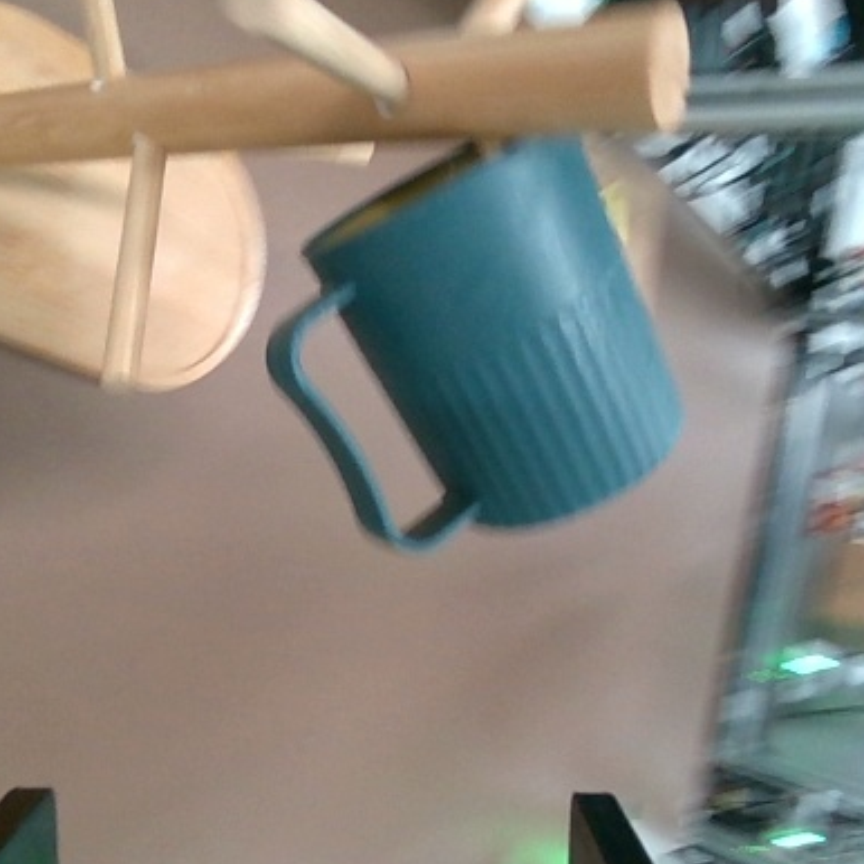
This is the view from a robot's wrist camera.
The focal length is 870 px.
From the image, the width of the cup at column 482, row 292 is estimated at 9.4 centimeters.
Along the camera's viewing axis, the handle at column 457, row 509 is 25.0 centimeters out.
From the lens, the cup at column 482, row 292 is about 21.1 centimeters away.
